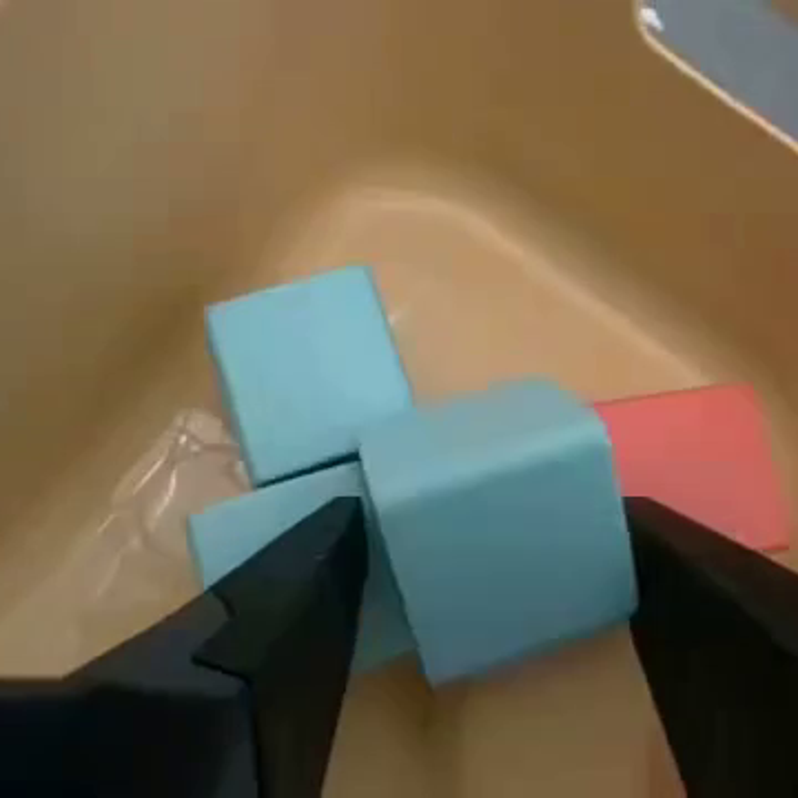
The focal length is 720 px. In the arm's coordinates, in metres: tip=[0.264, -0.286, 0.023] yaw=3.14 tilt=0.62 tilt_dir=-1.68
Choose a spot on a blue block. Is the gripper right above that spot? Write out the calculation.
Blue block: pixel (495, 526)
Going straight down, the gripper lands at: (490, 525)
Offset right in the image ~ -0.003 m
Offset up in the image ~ -0.002 m
Image right, in the arm's axes = (cos(yaw), sin(yaw)) = (cos(3.14), sin(3.14)) = (-1.000, 0.002)
Image up, in the arm's axes = (-sin(yaw), cos(yaw)) = (-0.002, -1.000)
Move = offset right * image right + offset up * image up = -0.003 * (-1.000, 0.002) + (-0.002) * (-0.002, -1.000) = (0.003, 0.002) m
Goal = tip + move = (0.264, -0.286) + (0.003, 0.002) = (0.267, -0.284) m
Distance to move = sqrt(0.003**2 + 0.002**2) = 0.004 m
Lined up (within 0.02 m)? 0.004 < 0.02, so yes
